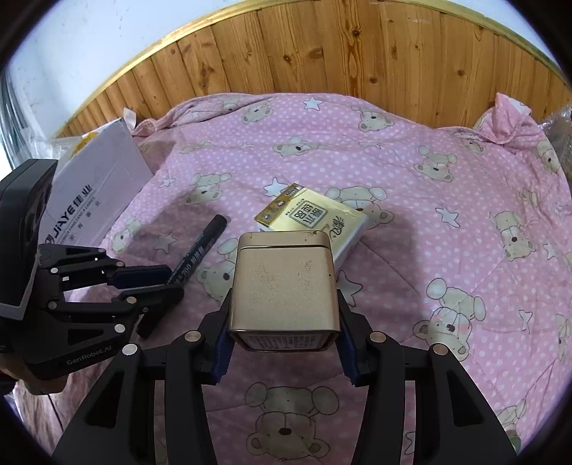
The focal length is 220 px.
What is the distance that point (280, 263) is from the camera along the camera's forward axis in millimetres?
98

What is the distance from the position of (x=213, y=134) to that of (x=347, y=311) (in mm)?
346

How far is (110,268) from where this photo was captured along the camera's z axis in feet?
0.46

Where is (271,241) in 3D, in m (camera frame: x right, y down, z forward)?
(-0.006, 0.002, 0.106)

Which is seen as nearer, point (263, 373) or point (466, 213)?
point (263, 373)

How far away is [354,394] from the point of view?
0.10 m

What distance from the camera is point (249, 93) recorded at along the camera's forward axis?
1.130ft

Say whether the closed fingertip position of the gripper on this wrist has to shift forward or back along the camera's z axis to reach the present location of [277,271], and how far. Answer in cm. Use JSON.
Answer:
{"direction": "back", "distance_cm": 3.4}

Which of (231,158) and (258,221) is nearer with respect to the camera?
(258,221)

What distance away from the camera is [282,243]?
0.10 metres

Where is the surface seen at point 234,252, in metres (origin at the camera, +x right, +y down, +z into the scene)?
(-0.043, 0.014, 0.189)

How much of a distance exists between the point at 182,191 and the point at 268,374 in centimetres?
23.9

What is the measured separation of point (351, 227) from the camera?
15.5cm

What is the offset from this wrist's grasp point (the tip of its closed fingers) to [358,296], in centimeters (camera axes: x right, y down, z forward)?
(5.2, 0.5, 1.6)

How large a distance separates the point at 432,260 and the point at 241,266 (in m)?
0.15

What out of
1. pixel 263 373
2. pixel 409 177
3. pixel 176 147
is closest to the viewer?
pixel 263 373

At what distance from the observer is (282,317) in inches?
3.22

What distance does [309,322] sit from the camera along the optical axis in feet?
0.26

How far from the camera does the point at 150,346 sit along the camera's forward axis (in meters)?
0.14

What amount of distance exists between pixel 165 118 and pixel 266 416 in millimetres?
554

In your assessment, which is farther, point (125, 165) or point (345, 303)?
point (125, 165)

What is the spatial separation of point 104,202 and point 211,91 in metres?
0.29

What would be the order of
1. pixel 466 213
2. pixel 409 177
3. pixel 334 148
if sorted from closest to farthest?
pixel 466 213 < pixel 409 177 < pixel 334 148

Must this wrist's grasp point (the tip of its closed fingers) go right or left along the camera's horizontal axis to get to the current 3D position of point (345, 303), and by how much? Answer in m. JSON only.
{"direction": "right", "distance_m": 0.029}

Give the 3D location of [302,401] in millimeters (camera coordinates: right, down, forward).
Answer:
(12, 102, 109)

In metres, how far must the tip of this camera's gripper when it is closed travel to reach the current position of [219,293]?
0.06

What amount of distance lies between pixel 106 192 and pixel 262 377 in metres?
0.31
